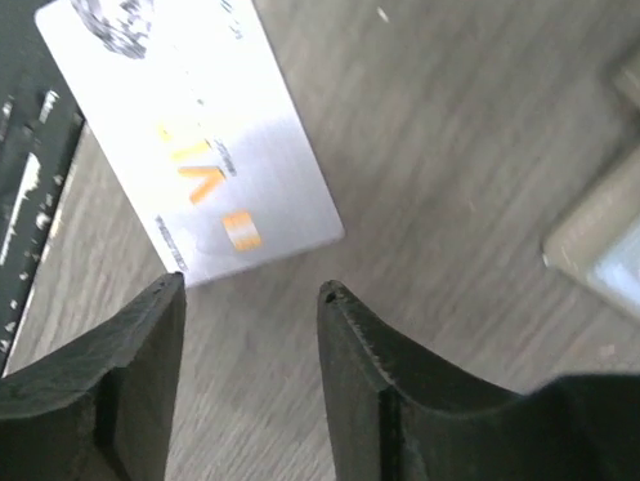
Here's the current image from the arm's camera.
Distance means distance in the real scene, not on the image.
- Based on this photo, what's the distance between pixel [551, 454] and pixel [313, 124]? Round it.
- About 11 centimetres.
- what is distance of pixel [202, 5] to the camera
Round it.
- About 13 centimetres.
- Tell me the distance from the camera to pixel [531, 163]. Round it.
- About 14 centimetres.
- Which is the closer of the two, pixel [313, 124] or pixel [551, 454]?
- Pixel [551, 454].
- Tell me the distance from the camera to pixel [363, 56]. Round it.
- About 14 centimetres.
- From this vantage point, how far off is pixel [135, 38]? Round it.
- About 14 centimetres.
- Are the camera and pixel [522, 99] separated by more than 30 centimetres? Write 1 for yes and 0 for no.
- 0
